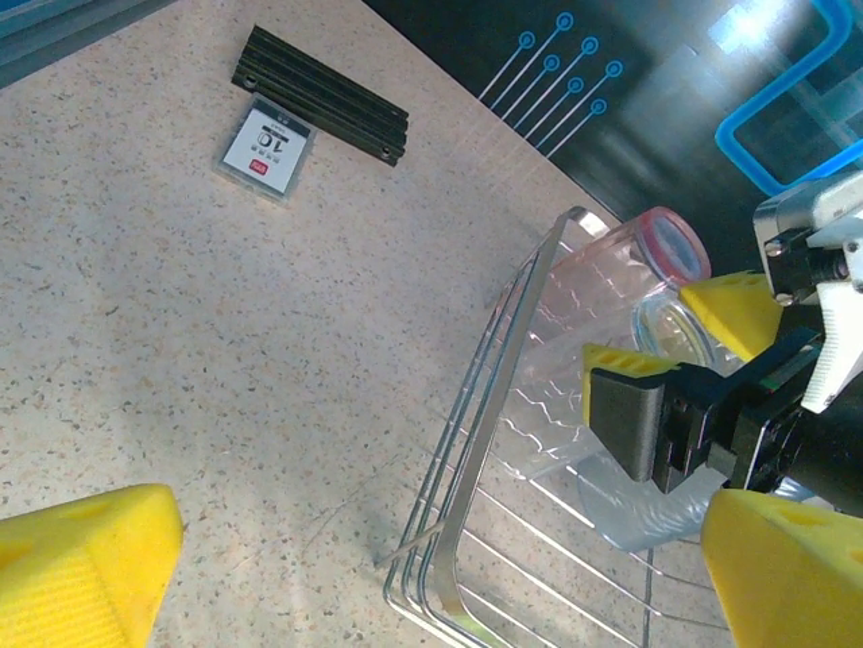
Euclidean distance to the rack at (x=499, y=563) from fingertips - 11.4 in.
